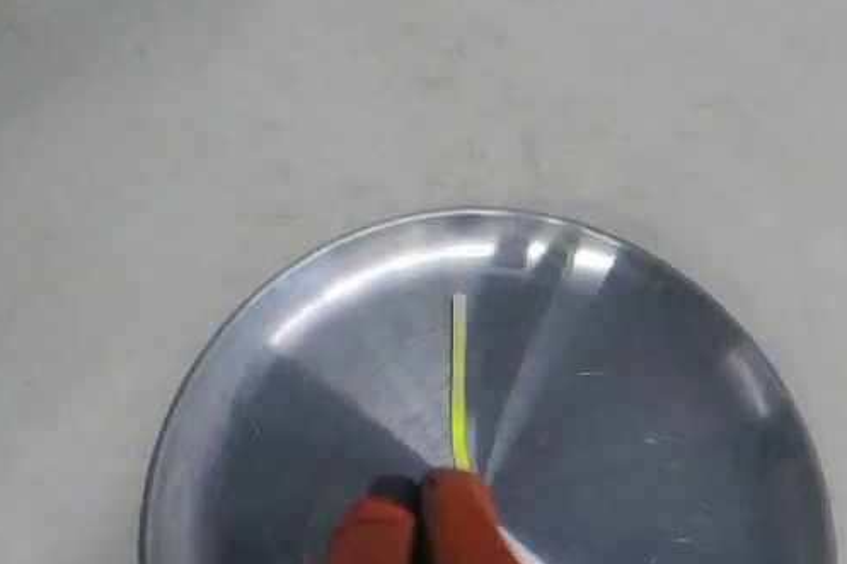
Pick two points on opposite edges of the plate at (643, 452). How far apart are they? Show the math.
Physical size ≈ 25.9 cm
Opposite edges: (160, 437), (825, 499)
Size in the image = sqrt((825 - 160)^2 + (499 - 437)^2) = 668 px
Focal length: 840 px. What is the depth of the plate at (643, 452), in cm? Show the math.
Distance from the camera = focal length * physical size / size in the image = 840 * 25.9 / 668 = 32.6 cm
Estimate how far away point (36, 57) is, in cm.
43.2
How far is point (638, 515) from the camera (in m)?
0.32
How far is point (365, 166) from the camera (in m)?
0.40
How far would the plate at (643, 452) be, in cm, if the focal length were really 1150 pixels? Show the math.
Distance from the camera = focal length * physical size / size in the image = 1150 * 25.9 / 668 = 44.6 cm
